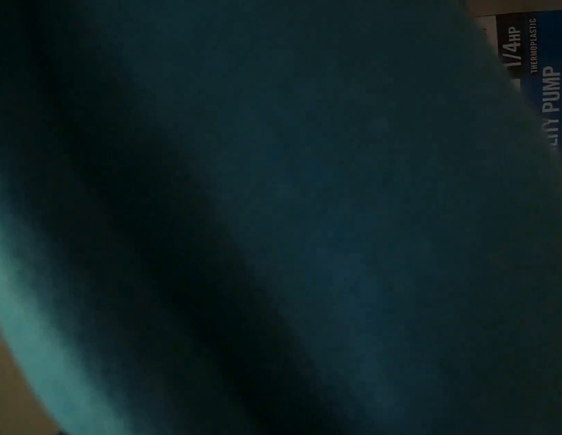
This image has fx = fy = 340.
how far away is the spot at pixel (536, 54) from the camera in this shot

238mm

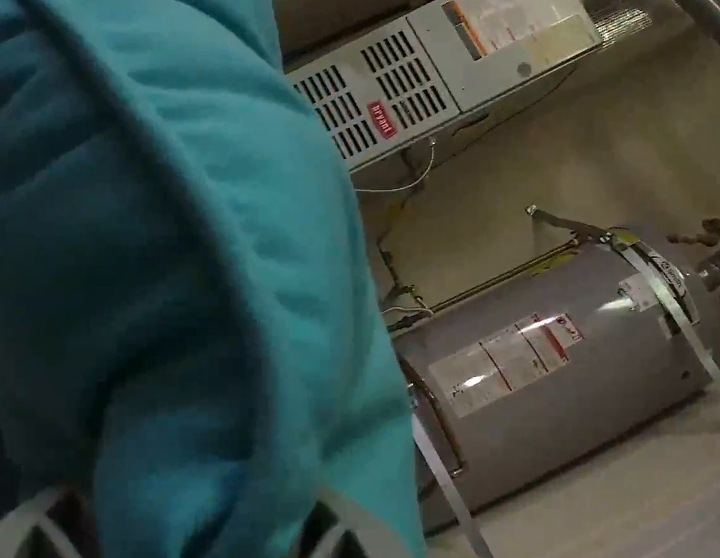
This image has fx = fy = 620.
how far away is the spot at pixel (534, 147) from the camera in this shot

2629mm

